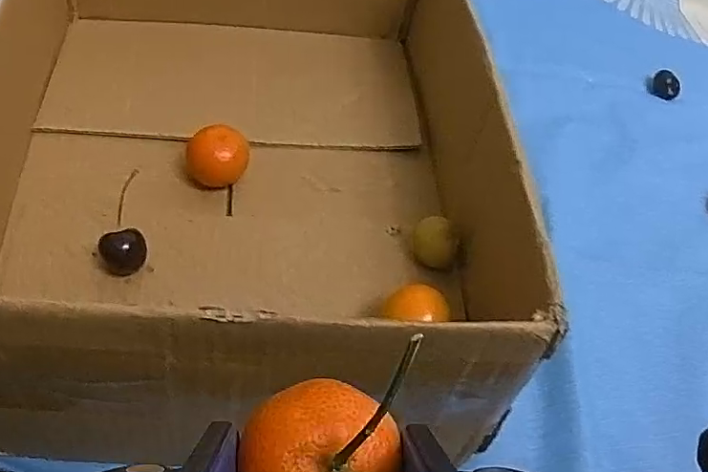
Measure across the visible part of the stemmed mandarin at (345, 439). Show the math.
True size ≈ 3.1 cm
Edge pixels: (246, 425), (401, 448)
Apparent size = sqrt((401 - 246)^2 + (448 - 425)^2) = 157 px
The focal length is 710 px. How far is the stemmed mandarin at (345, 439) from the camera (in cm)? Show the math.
Distance = focal length * true size / apparent size = 710 * 3.1 / 157 = 14.0 cm
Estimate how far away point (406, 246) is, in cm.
41.8
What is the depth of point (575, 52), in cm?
60.9
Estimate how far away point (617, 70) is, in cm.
60.3
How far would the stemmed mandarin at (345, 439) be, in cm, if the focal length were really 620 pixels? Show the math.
Distance = focal length * true size / apparent size = 620 * 3.1 / 157 = 12.2 cm
